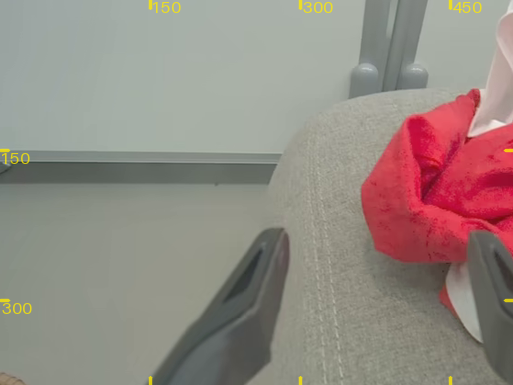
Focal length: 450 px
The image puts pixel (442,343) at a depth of 187 millimetres.
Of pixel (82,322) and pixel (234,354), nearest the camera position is pixel (234,354).
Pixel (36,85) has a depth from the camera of 665 millimetres.
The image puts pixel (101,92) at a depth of 668 millimetres.
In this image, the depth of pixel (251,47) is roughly 609 millimetres.
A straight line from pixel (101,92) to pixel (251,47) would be 212 millimetres long.
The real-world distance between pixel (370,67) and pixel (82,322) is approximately 493 millimetres.
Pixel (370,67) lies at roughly 605 millimetres from the camera.
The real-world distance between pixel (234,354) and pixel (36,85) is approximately 668 millimetres.
